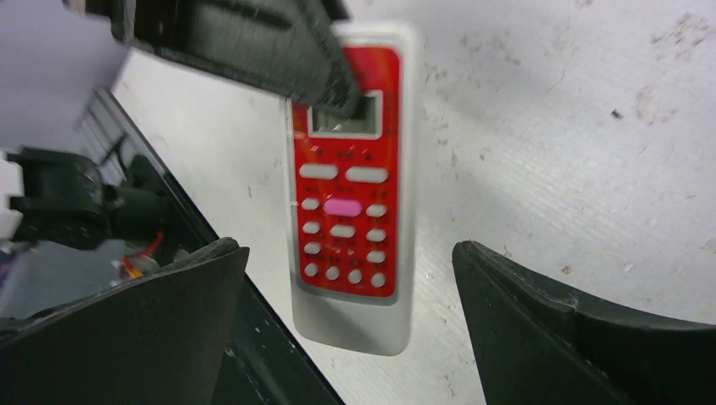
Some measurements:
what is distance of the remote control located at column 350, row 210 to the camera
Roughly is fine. Roughly 14cm from the viewpoint.
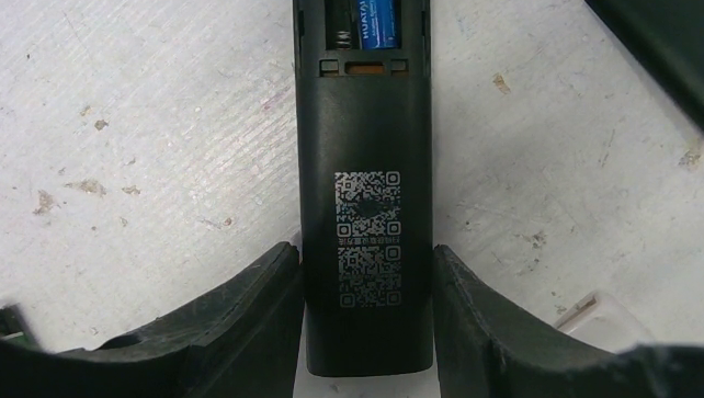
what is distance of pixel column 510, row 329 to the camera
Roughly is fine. Roughly 8cm from the viewpoint.
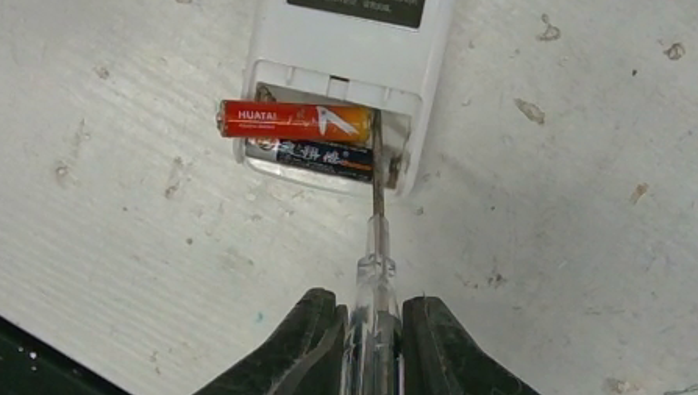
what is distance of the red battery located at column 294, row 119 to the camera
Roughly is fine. Roughly 19cm from the viewpoint.
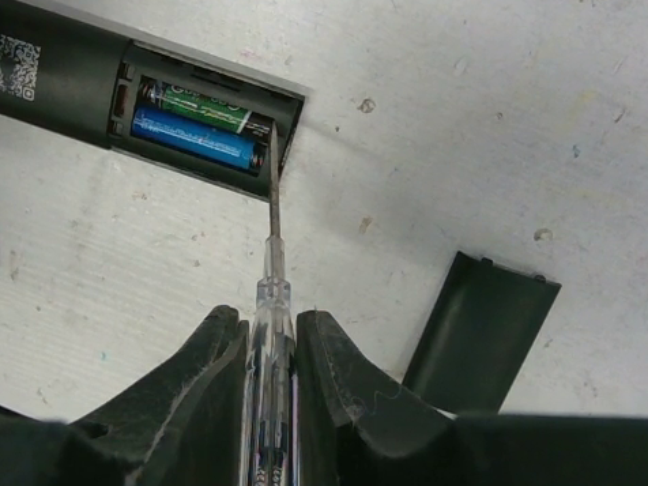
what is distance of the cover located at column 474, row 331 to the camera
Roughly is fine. Roughly 23cm from the viewpoint.
